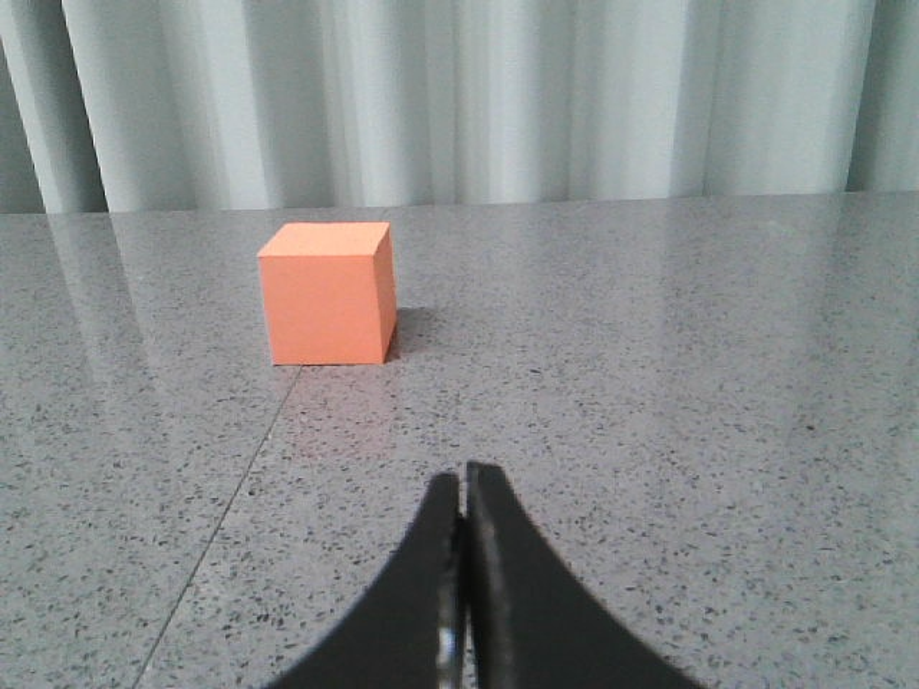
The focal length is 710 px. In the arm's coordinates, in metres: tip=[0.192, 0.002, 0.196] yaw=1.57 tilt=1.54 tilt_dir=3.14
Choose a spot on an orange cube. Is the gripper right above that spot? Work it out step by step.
Orange cube: at (328, 292)
Spot straight below the gripper: below the image
Offset right in the image ~ -0.072 m
Offset up in the image ~ 0.249 m
Image right, in the arm's axes = (cos(yaw), sin(yaw)) = (cos(1.57), sin(1.57)) = (0.001, 1.000)
Image up, in the arm's axes = (-sin(yaw), cos(yaw)) = (-1.000, 0.001)
Move = offset right * image right + offset up * image up = -0.072 * (0.001, 1.000) + 0.249 * (-1.000, 0.001) = (-0.249, -0.072) m
New position = tip + move = (0.192, 0.002) + (-0.249, -0.072) = (-0.057, -0.070) m
Distance to move = sqrt((-0.249)**2 + (-0.072)**2) = 0.259 m
Lined up (within 0.02 m)? 0.259 >= 0.02, so no
